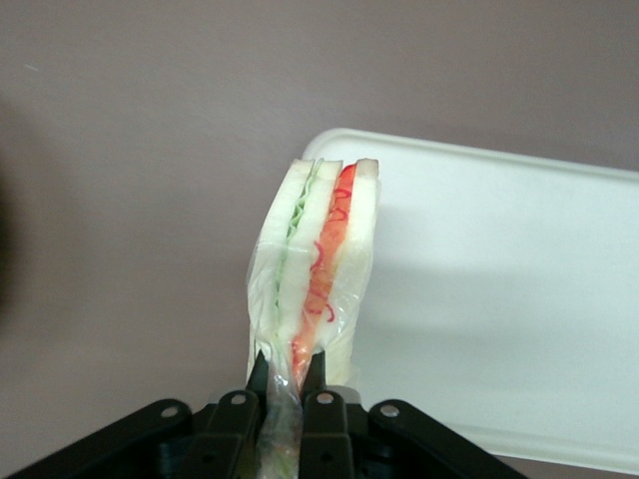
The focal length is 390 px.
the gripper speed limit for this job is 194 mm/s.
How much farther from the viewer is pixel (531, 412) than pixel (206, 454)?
about 0.263 metres
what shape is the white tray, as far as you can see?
rectangular with rounded corners
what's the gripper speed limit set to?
194 mm/s
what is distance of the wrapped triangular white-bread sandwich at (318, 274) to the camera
about 0.152 metres
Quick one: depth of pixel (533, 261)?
about 0.333 metres
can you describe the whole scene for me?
a black gripper is holding a plastic-wrapped white-bread sandwich with green and reddish-orange filling. behind it on the right is a white tray with rounded corners, and everything is set against a plain greyish-brown surface.
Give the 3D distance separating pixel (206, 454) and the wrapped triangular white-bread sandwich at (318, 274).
about 0.078 metres
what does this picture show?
a black two-fingered gripper holding a wrapped sandwich beside a white tray on a plain greyish-brown surface.
